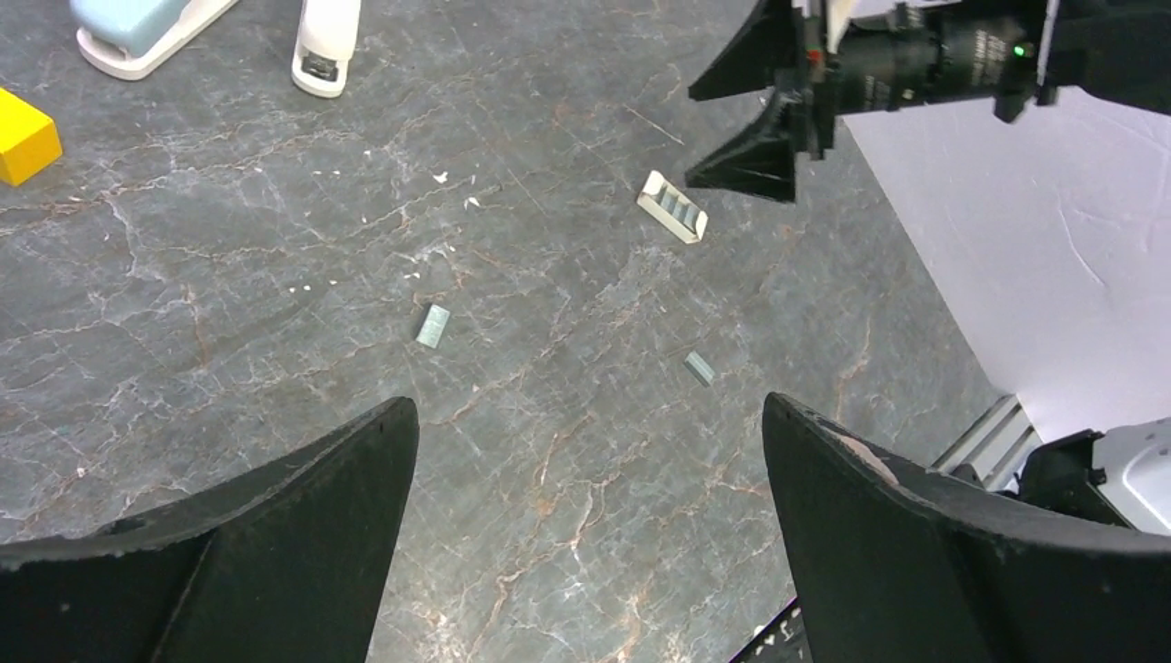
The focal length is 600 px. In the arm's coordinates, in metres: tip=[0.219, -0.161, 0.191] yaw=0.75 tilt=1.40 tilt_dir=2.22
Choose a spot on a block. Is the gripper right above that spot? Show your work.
Block: pixel (31, 144)
Where the gripper would land: (391, 524)
Error right in the image ≈ -0.178 m
Error up in the image ≈ 0.134 m
Image right, in the arm's axes = (cos(yaw), sin(yaw)) = (cos(0.75), sin(0.75)) = (0.732, 0.682)
Image up, in the arm's axes = (-sin(yaw), cos(yaw)) = (-0.682, 0.732)
Move = error right × image right + error up × image up = -0.178 × (0.732, 0.682) + 0.134 × (-0.682, 0.732) = (-0.222, -0.023) m
Goal = tip + move = (0.219, -0.161) + (-0.222, -0.023) = (-0.003, -0.184) m
Distance to move = √((-0.222)² + (-0.023)²) = 0.223 m
Lined up (within 0.02 m)? 0.223 ≥ 0.02, so no
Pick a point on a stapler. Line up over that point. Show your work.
Stapler: pixel (327, 33)
Where the gripper would land: (391, 524)
Error right in the image ≈ -0.086 m
Error up in the image ≈ 0.247 m
Image right, in the arm's axes = (cos(yaw), sin(yaw)) = (cos(0.75), sin(0.75)) = (0.732, 0.682)
Image up, in the arm's axes = (-sin(yaw), cos(yaw)) = (-0.682, 0.732)
Move = error right × image right + error up × image up = -0.086 × (0.732, 0.682) + 0.247 × (-0.682, 0.732) = (-0.231, 0.122) m
Goal = tip + move = (0.219, -0.161) + (-0.231, 0.122) = (-0.012, -0.039) m
Distance to move = √((-0.231)² + 0.122²) = 0.261 m
Lined up to begin with (within 0.02 m)? 0.261 ≥ 0.02, so no
